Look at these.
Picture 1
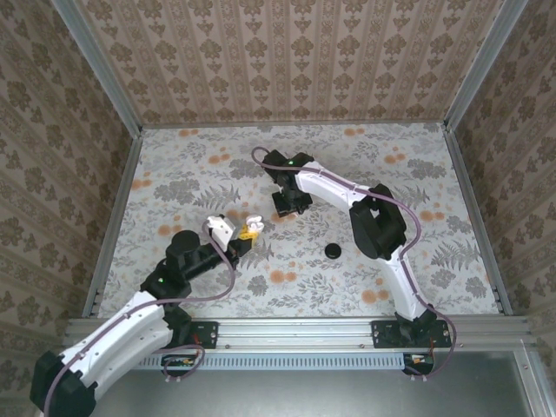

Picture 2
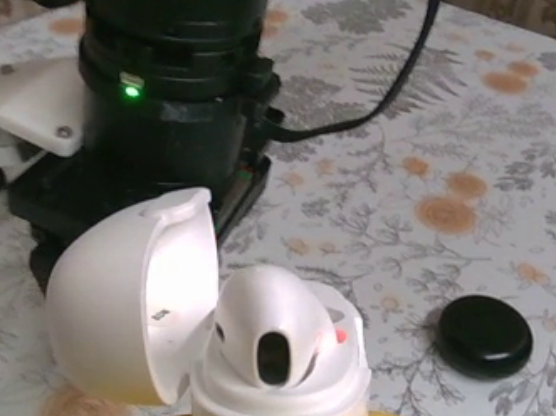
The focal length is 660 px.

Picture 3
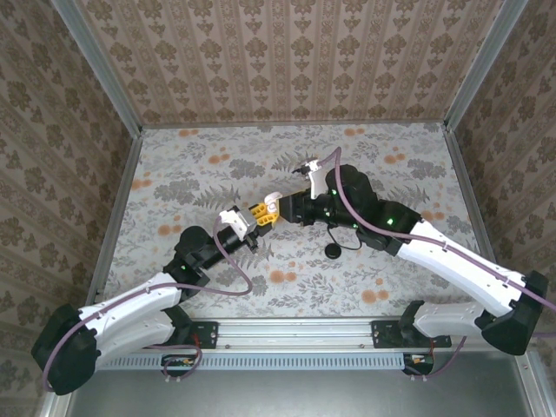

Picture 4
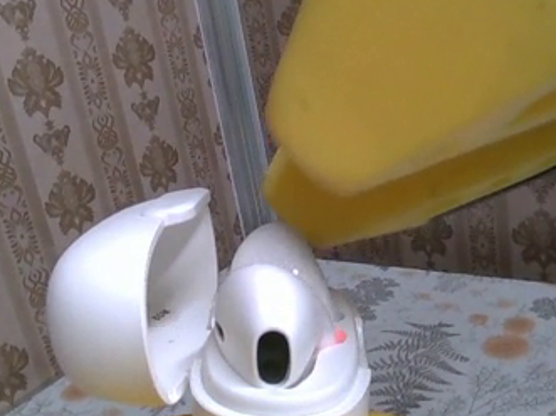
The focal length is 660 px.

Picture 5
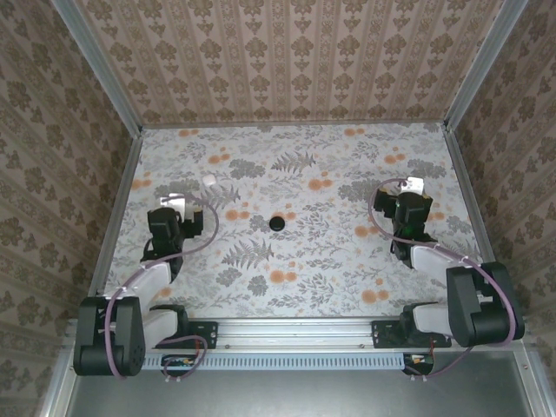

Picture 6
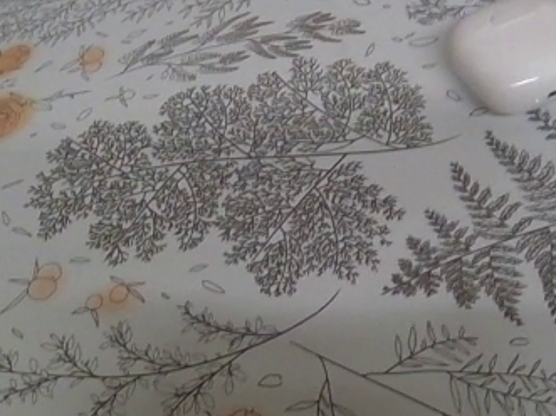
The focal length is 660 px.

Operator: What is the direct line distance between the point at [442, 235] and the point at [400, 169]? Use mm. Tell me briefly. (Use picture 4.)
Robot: roughly 774 mm
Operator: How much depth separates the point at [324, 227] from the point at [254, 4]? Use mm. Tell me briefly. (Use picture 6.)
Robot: About 78 mm further away.
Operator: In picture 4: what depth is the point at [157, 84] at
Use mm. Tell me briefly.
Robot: The point at [157, 84] sits about 827 mm away.
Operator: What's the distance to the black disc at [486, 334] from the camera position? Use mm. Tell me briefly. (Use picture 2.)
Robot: The black disc at [486, 334] sits about 332 mm away.
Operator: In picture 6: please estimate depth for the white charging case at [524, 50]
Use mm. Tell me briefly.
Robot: Depth: 222 mm.
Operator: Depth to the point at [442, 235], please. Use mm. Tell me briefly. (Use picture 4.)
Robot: 821 mm.
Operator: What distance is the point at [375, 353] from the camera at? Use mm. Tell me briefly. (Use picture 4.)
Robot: Close to 621 mm.
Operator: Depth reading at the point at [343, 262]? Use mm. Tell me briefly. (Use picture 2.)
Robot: Roughly 394 mm.
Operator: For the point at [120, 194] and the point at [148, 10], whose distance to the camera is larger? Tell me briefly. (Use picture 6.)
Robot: The point at [148, 10], I'd say.
